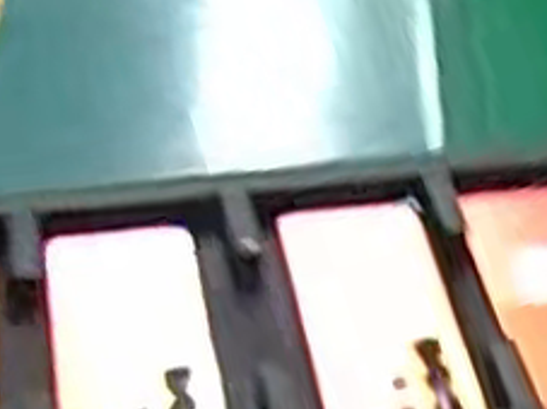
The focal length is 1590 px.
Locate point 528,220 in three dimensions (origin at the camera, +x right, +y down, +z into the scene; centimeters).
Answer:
(14.8, 0.9, 92.1)

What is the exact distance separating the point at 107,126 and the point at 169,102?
0.246ft

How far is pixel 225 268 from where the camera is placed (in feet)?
2.81

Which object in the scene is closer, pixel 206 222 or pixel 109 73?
pixel 206 222

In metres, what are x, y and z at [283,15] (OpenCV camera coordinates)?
(0.009, -0.169, 1.416)

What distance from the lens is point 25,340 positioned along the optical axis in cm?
78.5

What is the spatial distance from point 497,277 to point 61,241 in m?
0.24

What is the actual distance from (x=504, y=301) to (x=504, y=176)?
10.2cm

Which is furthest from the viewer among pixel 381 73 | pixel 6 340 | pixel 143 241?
pixel 381 73

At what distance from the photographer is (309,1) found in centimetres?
139.5

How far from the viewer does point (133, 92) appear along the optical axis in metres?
1.51

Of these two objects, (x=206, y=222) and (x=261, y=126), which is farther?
(x=261, y=126)

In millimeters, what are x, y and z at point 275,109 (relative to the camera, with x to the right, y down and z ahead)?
(2, -88, 1479)

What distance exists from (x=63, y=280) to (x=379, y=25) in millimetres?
599

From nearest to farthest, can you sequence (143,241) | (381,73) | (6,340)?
(6,340) < (143,241) < (381,73)

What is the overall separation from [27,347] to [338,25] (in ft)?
2.25

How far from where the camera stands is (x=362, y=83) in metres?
1.43

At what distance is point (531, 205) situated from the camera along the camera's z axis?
3.030 ft

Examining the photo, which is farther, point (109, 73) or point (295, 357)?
point (109, 73)

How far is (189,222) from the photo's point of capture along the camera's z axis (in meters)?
0.88

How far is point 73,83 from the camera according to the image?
1521mm

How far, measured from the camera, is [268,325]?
0.85m

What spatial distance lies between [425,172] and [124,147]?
0.71m
